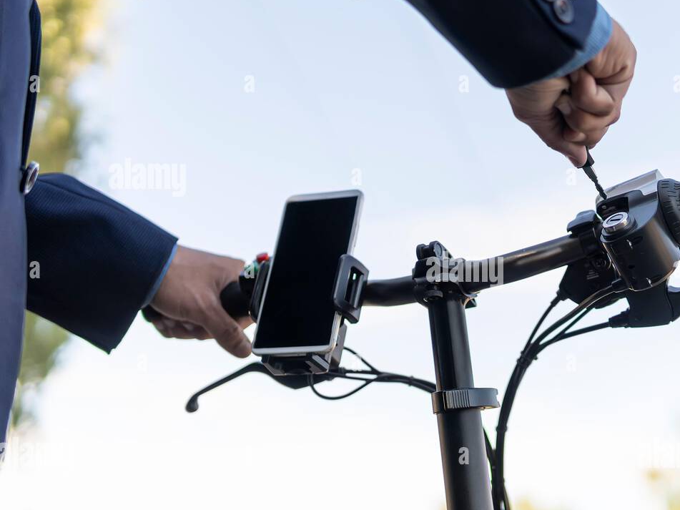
Input: Work out how far the smartphone near <306, 274> is from the camera's viewpoint. Tell me briefly.
Output: Roughly 82.1cm from the viewpoint.
Input: Work out how far the navy blue suit sleeve near <89, 259> is from the camera's viewpoint. Tell me briefly.
Output: Roughly 85.0cm from the viewpoint.
Input: Work out how far the black vertical fork tube near <462, 450> is from the camera's viewpoint. Tell me briefly.
Output: Roughly 74.1cm from the viewpoint.
